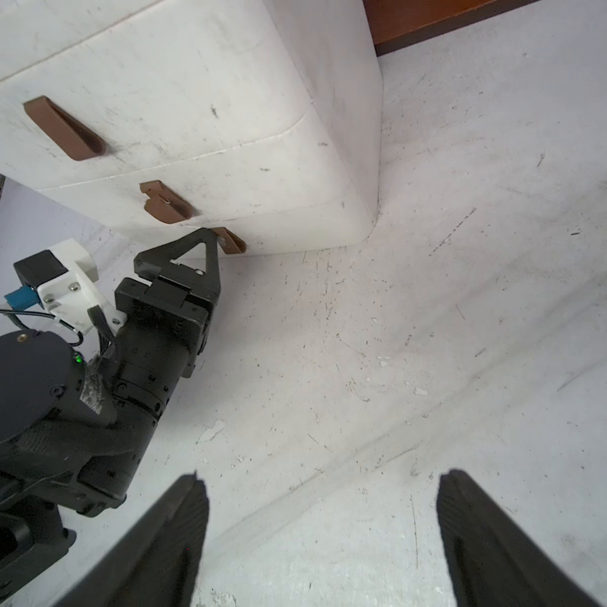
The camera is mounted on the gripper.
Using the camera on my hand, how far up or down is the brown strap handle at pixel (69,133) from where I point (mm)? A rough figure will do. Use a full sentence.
In the gripper frame, the vertical correction needed to align with the brown strap handle at pixel (69,133) is 80 mm up.
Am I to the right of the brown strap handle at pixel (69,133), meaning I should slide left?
Yes.
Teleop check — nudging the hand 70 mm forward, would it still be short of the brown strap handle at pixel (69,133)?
Yes.
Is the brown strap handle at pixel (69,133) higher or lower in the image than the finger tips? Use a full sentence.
The brown strap handle at pixel (69,133) is higher in the image.
